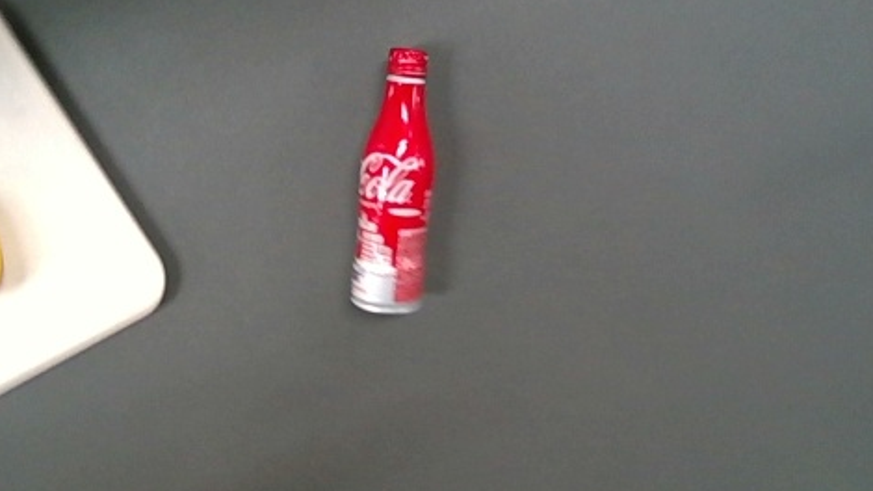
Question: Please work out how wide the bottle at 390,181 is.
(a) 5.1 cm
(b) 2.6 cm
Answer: a

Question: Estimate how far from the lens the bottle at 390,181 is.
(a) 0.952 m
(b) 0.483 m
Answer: b

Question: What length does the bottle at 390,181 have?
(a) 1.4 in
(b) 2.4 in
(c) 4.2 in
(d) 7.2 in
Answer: d

